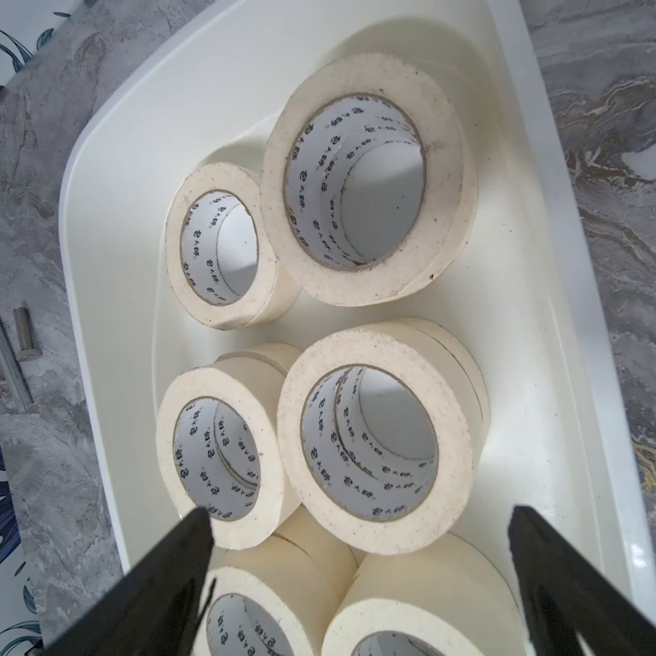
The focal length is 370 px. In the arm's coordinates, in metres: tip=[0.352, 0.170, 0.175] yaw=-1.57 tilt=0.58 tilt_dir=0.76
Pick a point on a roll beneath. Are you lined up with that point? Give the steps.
Roll beneath: pixel (383, 420)
Where the gripper would land: (445, 422)
Error right in the image ≈ -0.061 m
Error up in the image ≈ -0.027 m
Image right, in the arm's axes = (cos(yaw), sin(yaw)) = (cos(-1.57), sin(-1.57)) = (0.001, -1.000)
Image up, in the arm's axes = (-sin(yaw), cos(yaw)) = (1.000, 0.001)
Move = error right * image right + error up * image up = -0.061 * (0.001, -1.000) + (-0.027) * (1.000, 0.001) = (-0.027, 0.061) m
Goal = tip + move = (0.352, 0.170) + (-0.027, 0.061) = (0.325, 0.231) m
Length of the move = sqrt((-0.027)^2 + 0.061^2) = 0.067 m
Lined up (within 0.02 m)? 0.067 >= 0.02, so no
